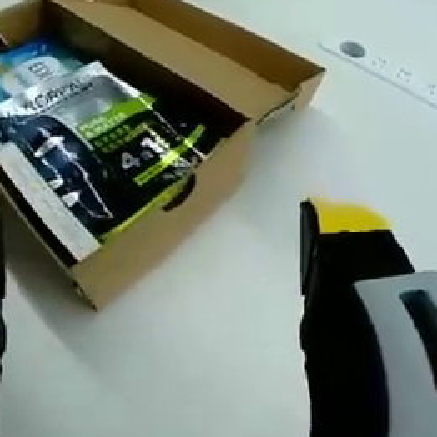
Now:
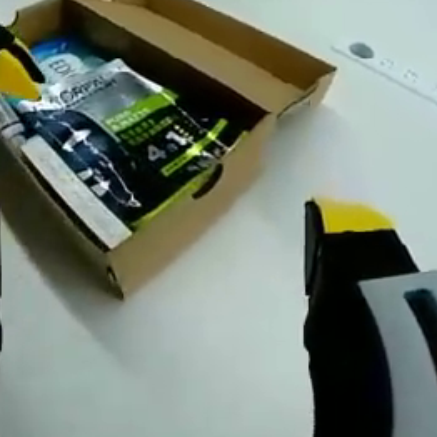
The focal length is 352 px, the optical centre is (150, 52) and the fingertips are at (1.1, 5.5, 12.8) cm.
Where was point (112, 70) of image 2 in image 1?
[90, 74]
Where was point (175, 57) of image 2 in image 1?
[153, 60]
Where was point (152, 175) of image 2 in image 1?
[125, 185]
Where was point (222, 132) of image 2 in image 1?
[200, 139]
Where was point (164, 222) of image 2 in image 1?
[134, 235]
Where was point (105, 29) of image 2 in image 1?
[84, 30]
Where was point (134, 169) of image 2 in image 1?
[105, 178]
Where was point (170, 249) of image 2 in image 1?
[144, 261]
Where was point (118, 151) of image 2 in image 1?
[91, 159]
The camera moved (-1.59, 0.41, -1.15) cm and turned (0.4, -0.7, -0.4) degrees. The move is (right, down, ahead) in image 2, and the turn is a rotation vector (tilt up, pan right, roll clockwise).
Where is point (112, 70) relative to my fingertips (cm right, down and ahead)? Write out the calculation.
In image 1: (90, 74)
Lens distortion: small
With the camera's turn undone = (90, 74) rotated by (-0.4, 0.7, 0.4) degrees = (94, 76)
Shift in x = 94 - 112 = -18 px
Pixels from centre = 94 - 150 = -56 px
Depth = (focal length · move right - pixels from centre · move ahead) / shift = (352 · (-1.59) - (-56) · (-1.15)) / (-18) = (-559.68 - 64.4) / (-18) = -624.08 / (-18) = 34.7 cm
Right of the camera = (x - centre x) · depth / focal length = (112 - 150) · 34.7 / 352 = -3.7 cm
Down from the camera = (y - centre y) · depth / focal length = (70 - 52) · 34.7 / 352 = 1.8 cm
From the fingertips = (right, down, depth) - fingertips = (-3.7, 1.8, 34.7) - (1.1, 5.5, 12.8) = (-4.8, -3.7, 21.9) cm
If I closed now, would that point be between the fingertips? no
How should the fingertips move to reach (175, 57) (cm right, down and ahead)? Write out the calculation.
In image 1: (153, 60)
Lens distortion: small
With the camera's turn undone = (153, 60) rotated by (-0.4, 0.7, 0.4) degrees = (157, 62)
Shift in x = 157 - 175 = -18 px
Pixels from centre = 157 - 150 = 7 px
Depth = (focal length · move right - pixels from centre · move ahead) / shift = (352 · (-1.59) - 7 · (-1.15)) / (-18) = (-559.68 - (-8.05)) / (-18) = -551.63 / (-18) = 30.6 cm
Right of the camera = (x - centre x) · depth / focal length = (175 - 150) · 30.6 / 352 = 2.2 cm
Down from the camera = (y - centre y) · depth / focal length = (57 - 52) · 30.6 / 352 = 0.4 cm
From the fingertips = (right, down, depth) - fingertips = (2.2, 0.4, 30.6) - (1.1, 5.5, 12.8) = (1.1, -5.1, 17.8) cm
If I closed now, would that point be between the fingertips? no
